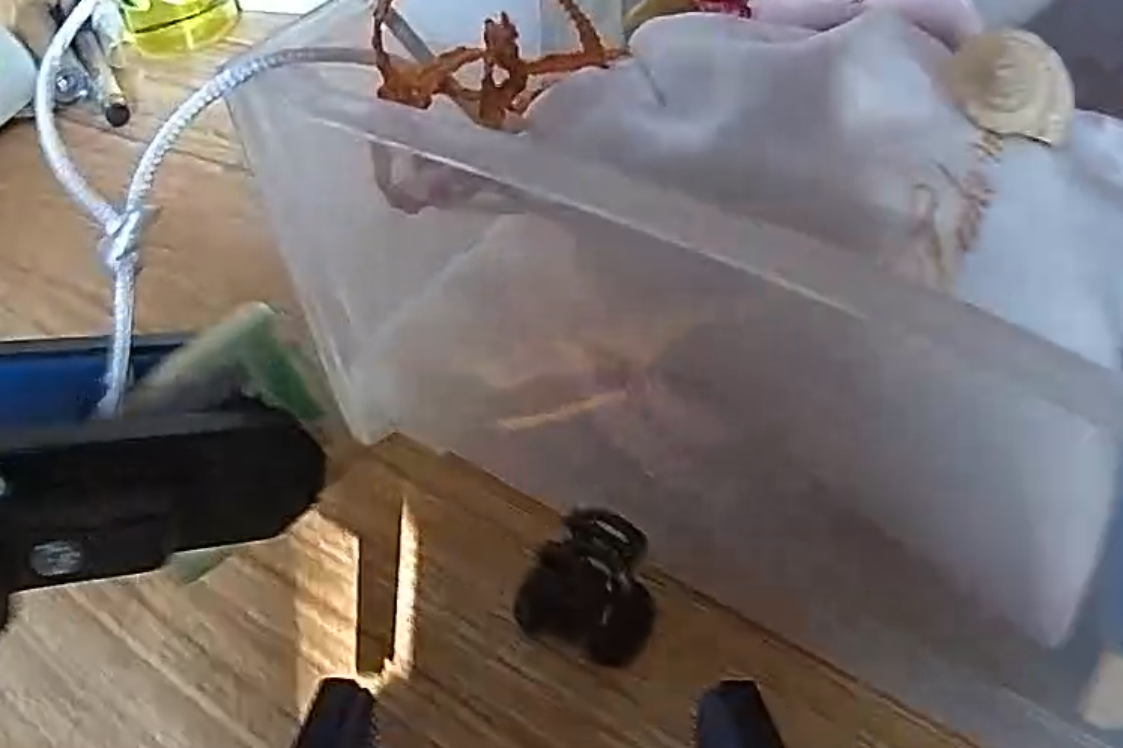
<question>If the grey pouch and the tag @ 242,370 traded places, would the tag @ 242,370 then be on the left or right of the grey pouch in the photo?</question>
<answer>right</answer>
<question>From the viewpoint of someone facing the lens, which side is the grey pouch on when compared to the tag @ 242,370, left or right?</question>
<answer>left</answer>
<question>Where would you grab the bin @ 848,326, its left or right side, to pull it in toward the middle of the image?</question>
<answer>left</answer>
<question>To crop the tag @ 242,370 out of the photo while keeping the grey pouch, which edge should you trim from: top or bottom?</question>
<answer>bottom</answer>
